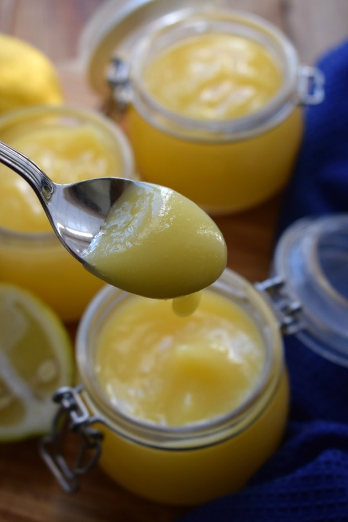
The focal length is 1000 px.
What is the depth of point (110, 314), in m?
0.40
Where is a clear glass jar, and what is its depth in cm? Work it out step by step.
Pixel: (196, 443)
Endpoints: (102, 446), (287, 382)
Span in the image = √((287 − 102)² + (446 − 382)²) = 196 px
True span ≈ 7.3 cm
Distance from the camera = focal length × true span ÷ span in the image = 1000 × 7.3 ÷ 196 = 37.2 cm
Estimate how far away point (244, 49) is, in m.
0.48
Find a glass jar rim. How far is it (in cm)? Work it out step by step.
Pixel: (192, 428)
Endpoints: (84, 387), (281, 361)
Span in the image = √((281 − 84)² + (387 − 361)²) = 199 px
True span ≈ 7.3 cm
Distance from the camera = focal length × true span ÷ span in the image = 1000 × 7.3 ÷ 199 = 36.7 cm
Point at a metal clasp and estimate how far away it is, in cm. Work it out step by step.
Pixel: (58, 433)
Endpoints: (69, 492), (72, 388)
Span in the image = √((72 − 69)² + (492 − 388)²) = 104 px
True span ≈ 4.1 cm
Distance from the camera = focal length × true span ÷ span in the image = 1000 × 4.1 ÷ 104 = 39.4 cm
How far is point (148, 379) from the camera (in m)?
0.38
